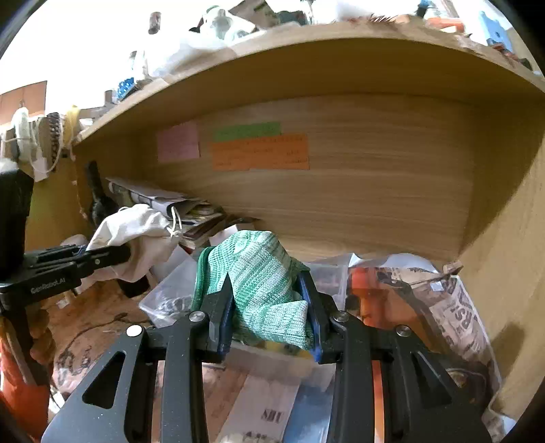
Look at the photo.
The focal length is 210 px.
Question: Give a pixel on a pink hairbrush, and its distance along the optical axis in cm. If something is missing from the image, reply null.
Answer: null

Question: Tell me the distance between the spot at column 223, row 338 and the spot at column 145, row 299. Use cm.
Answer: approximately 24.4cm

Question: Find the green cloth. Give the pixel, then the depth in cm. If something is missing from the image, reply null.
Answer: column 259, row 276, 10.2cm

